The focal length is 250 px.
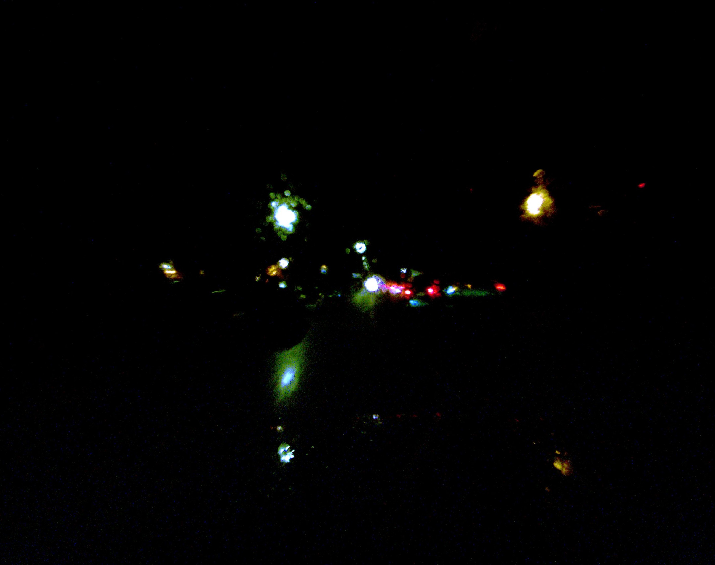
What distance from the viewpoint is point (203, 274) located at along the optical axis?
58890 mm

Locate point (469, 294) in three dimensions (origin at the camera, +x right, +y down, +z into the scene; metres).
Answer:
(9.82, 0.85, 22.23)

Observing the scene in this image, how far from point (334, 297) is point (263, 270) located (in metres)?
38.6

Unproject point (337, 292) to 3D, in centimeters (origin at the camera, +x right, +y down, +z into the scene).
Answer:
(-211, 69, 2439)

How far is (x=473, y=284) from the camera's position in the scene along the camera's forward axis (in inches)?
921

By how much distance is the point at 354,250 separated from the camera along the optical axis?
180 ft

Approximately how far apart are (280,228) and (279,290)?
175 feet

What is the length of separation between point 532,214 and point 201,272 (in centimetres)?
6448

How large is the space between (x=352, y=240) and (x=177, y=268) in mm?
41562

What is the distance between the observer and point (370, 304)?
1861 cm

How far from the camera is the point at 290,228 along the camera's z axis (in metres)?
59.0

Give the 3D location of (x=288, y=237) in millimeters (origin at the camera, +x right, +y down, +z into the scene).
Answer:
(-15919, -10719, 56559)

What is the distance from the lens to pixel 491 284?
21.9 metres

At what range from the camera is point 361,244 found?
56.3 m

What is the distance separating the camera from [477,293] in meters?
22.1

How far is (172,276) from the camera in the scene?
58955mm
